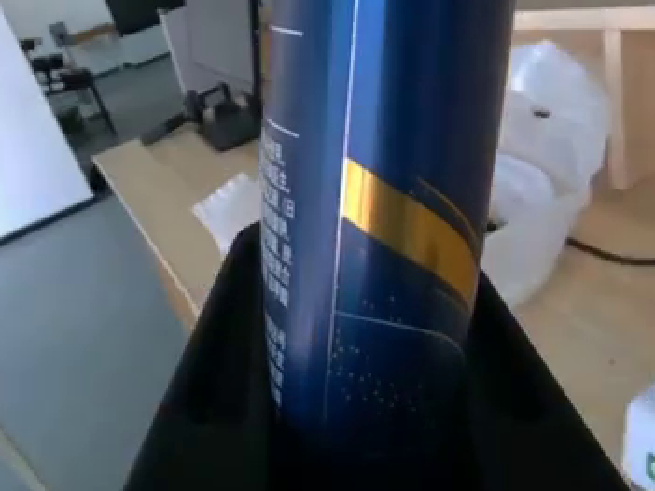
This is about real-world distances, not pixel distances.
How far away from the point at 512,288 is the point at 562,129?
14.0cm

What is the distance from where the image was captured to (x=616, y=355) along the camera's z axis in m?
0.43

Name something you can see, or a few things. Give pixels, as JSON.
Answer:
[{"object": "blue tube", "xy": [377, 168]}]

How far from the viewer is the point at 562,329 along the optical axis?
0.47 meters

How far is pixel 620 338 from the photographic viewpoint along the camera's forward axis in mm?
448

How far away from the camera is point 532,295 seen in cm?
51.3

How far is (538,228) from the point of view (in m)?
0.50

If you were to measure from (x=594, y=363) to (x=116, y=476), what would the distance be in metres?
1.48

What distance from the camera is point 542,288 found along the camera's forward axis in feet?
1.70

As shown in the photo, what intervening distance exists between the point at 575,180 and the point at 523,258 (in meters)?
0.08

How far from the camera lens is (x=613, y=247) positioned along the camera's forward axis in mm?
554

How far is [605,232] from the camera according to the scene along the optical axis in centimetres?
57.6

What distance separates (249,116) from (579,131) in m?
0.75

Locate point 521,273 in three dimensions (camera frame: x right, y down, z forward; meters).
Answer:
(0.159, 0.023, 0.508)

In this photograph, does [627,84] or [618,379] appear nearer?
[618,379]

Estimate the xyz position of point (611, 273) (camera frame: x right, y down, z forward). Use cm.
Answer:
(23.8, 2.4, 52.1)
